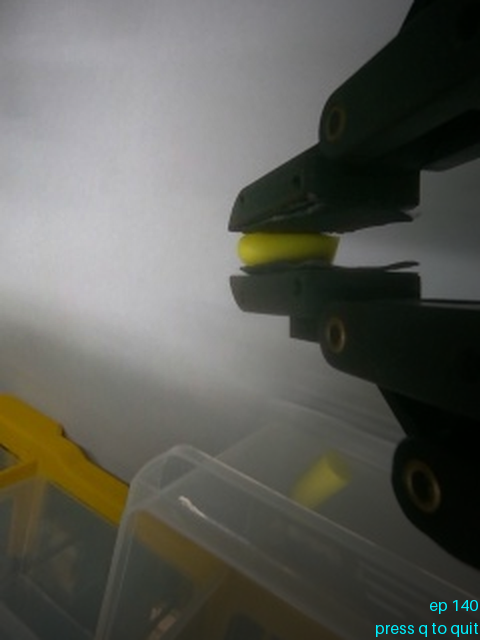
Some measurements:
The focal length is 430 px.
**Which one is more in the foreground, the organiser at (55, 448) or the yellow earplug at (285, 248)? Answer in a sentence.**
Of the organiser at (55, 448) and the yellow earplug at (285, 248), the lower depth value goes to the yellow earplug.

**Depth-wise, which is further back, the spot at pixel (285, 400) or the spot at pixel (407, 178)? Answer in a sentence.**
Ranking the spot at pixel (285, 400) and the spot at pixel (407, 178) by depth, the farther comes out as the spot at pixel (285, 400).

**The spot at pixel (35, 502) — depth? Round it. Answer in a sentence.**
Measured from the camera, the spot at pixel (35, 502) is 22 cm away.

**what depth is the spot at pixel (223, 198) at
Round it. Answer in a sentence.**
The camera depth at the spot at pixel (223, 198) is 20 cm.

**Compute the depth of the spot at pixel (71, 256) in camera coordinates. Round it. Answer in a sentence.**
Seen from the camera, the spot at pixel (71, 256) lies at a depth of 26 cm.

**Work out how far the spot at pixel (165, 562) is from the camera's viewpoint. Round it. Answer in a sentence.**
From where the picture was taken, the spot at pixel (165, 562) is about 13 cm away.

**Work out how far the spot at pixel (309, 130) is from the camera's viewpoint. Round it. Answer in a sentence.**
The distance from the camera to the spot at pixel (309, 130) is 18 cm.

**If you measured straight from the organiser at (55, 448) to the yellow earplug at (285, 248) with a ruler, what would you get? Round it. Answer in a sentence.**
The organiser at (55, 448) and the yellow earplug at (285, 248) sit about 21 cm from each other.

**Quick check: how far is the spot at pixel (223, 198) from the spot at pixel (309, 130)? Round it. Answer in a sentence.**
Measured point to point, the spot at pixel (223, 198) and the spot at pixel (309, 130) are 5 cm apart.

